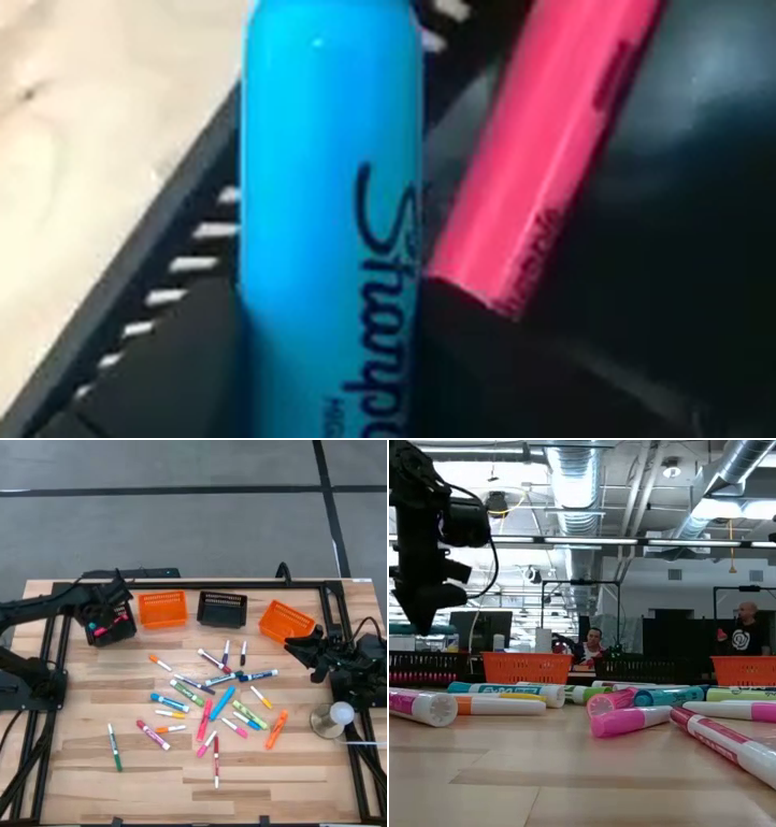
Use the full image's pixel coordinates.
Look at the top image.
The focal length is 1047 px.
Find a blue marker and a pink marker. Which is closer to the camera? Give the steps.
Blue marker: pixel (326, 111), depth ≈ 9.0 cm
Pink marker: pixel (552, 94), depth ≈ 16.7 cm
Depths: 9.0 < 16.7
Answer: blue marker
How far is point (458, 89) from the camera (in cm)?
19.1
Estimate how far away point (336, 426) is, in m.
0.090
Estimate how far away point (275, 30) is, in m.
0.092
